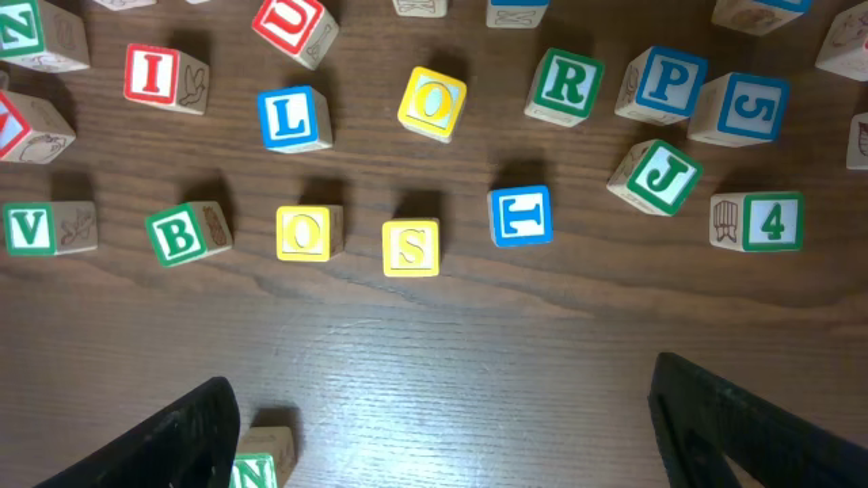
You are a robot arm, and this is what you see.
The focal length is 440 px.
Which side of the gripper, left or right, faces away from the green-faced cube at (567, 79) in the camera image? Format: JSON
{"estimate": "left"}

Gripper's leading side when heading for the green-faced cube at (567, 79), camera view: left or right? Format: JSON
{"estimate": "right"}

